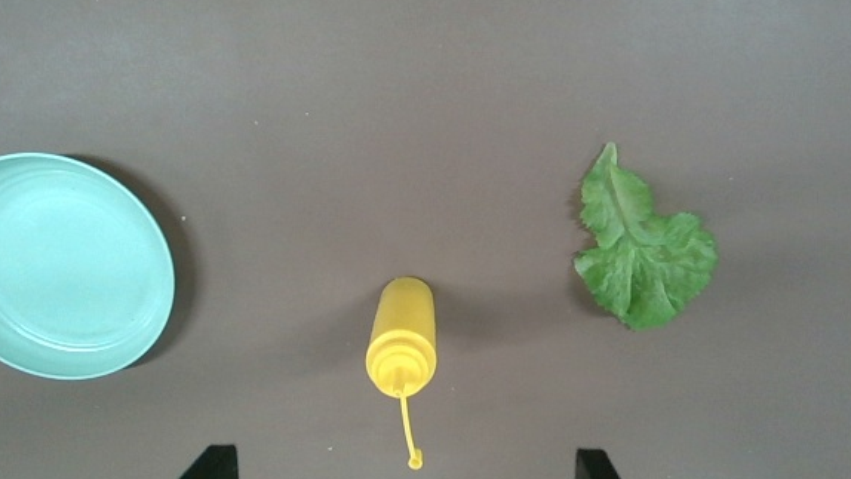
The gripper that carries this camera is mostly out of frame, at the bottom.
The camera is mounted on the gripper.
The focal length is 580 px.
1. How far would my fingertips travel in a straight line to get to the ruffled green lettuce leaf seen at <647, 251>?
396 mm
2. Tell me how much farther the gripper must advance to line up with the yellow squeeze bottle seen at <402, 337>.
219 mm
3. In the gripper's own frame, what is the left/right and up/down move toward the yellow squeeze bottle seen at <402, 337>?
left: 19 mm, then down: 22 mm
